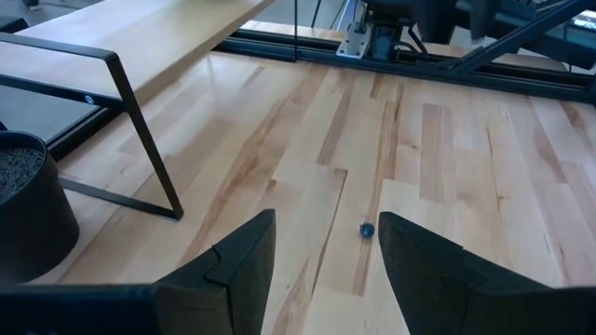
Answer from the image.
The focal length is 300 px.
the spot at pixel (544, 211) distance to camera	0.337 m
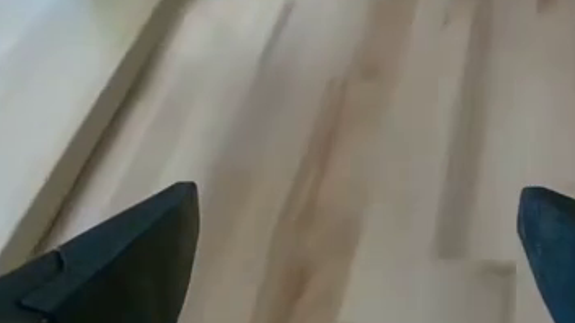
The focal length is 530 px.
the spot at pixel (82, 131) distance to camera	0.238 m
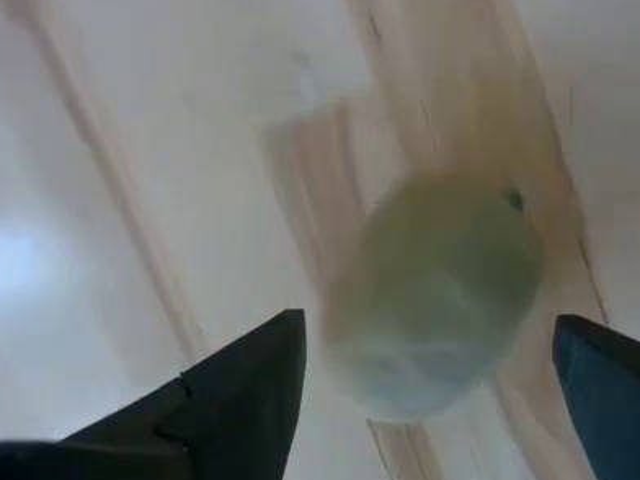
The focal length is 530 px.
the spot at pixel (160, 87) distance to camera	0.178 m
